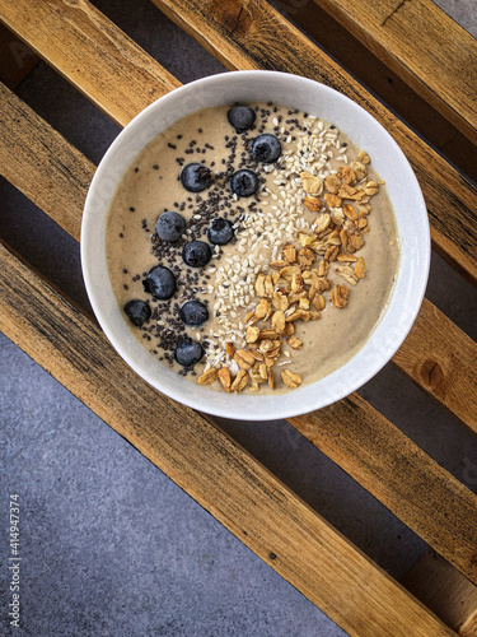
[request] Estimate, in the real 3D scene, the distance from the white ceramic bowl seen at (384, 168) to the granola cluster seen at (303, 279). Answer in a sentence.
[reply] Going straight from the white ceramic bowl seen at (384, 168) to the granola cluster seen at (303, 279) covers 2.4 inches.
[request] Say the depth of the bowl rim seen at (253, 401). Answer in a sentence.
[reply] By my estimate, the bowl rim seen at (253, 401) is 14.6 inches from the camera.
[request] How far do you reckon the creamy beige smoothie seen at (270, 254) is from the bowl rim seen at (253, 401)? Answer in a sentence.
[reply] Between the creamy beige smoothie seen at (270, 254) and the bowl rim seen at (253, 401), the distance is 2.6 inches.
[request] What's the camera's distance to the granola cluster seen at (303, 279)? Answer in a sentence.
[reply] The granola cluster seen at (303, 279) is at a depth of 14.4 inches.
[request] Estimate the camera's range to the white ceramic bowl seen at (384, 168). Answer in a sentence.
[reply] Along the camera's viewing axis, the white ceramic bowl seen at (384, 168) is 14.4 inches out.
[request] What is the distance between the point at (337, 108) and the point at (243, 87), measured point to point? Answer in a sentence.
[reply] The distance from the point at (337, 108) to the point at (243, 87) is 1.7 inches.
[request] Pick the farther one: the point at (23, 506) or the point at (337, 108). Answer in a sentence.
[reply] Of the point at (23, 506) and the point at (337, 108), the one with the larger depth is the point at (23, 506).
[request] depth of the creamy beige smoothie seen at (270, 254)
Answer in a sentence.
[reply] The creamy beige smoothie seen at (270, 254) lies at roughly 14.3 inches from the camera.
